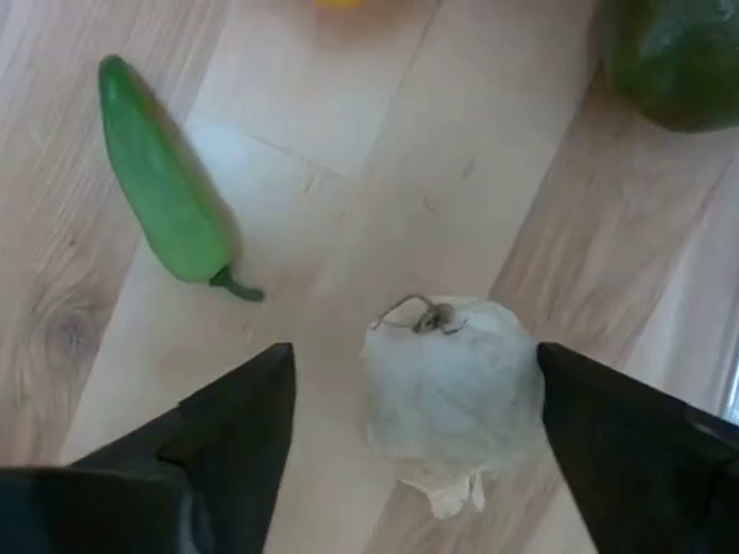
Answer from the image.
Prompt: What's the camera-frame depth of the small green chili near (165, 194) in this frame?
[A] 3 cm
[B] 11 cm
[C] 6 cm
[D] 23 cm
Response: B

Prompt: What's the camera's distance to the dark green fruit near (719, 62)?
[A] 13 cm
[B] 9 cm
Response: B

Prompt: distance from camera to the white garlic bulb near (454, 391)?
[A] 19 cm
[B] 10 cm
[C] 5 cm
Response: B

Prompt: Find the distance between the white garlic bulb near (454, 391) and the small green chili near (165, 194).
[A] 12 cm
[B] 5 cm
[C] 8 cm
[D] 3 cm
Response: C

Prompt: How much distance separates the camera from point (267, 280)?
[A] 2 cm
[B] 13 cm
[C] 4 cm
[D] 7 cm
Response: B

